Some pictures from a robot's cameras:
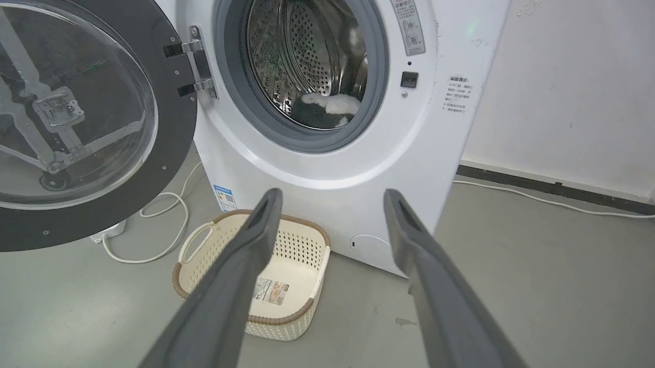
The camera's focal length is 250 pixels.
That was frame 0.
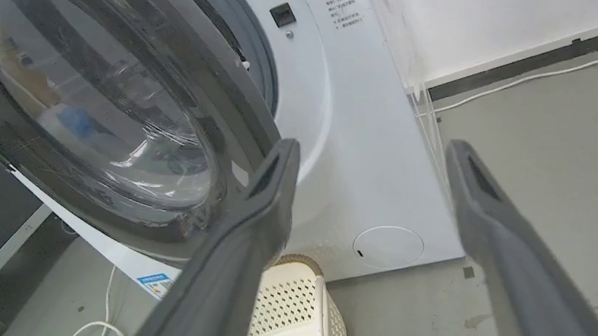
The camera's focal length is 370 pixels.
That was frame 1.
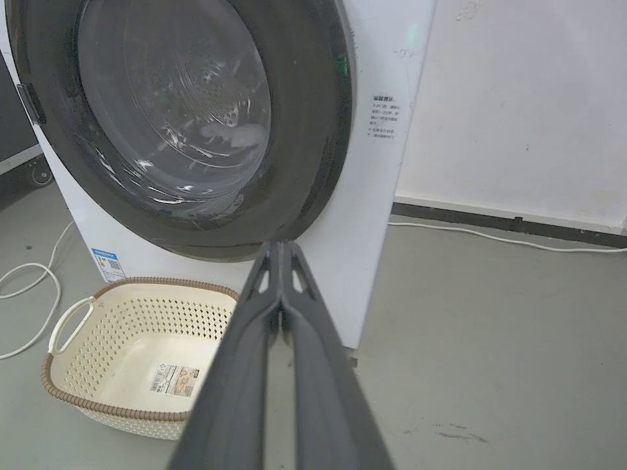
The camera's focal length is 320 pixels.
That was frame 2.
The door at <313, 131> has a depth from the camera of 34.0 centimetres.
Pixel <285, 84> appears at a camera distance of 33.2 centimetres.
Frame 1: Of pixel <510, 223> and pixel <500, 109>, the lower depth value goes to pixel <510, 223>.
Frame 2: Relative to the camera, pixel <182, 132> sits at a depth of 47.3 centimetres.
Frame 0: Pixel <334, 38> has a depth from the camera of 74.2 centimetres.
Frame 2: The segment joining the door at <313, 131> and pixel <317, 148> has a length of 1.8 centimetres.
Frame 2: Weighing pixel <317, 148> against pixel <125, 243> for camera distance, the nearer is pixel <317, 148>.
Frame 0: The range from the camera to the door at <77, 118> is 37.2 centimetres.
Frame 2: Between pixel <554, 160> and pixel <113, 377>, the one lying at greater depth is pixel <554, 160>.
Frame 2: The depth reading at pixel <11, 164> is 96.5 centimetres.
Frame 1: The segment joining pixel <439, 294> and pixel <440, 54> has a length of 60.8 centimetres.
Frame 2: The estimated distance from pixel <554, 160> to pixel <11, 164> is 166.4 centimetres.
